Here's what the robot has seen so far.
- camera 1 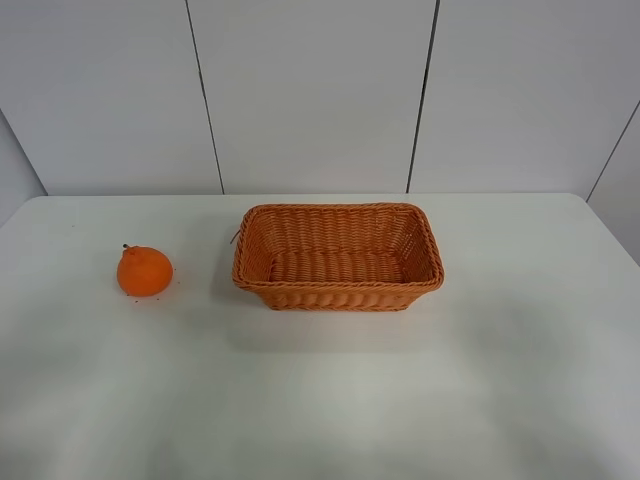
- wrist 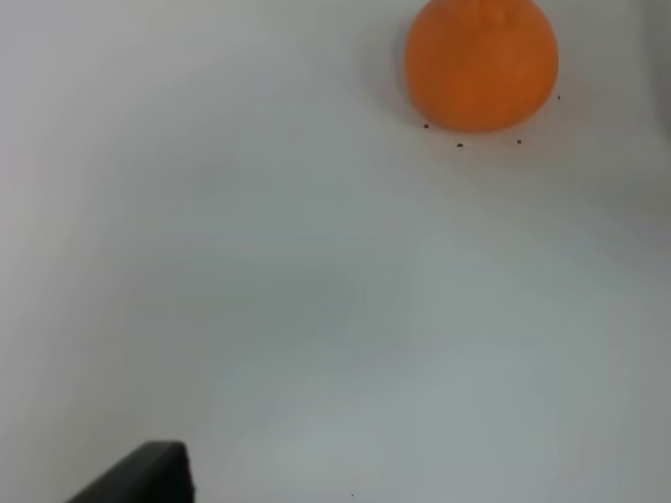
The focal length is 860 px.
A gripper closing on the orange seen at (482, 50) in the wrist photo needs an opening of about 0.084 m.
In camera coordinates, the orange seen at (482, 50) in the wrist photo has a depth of 0.438 m.
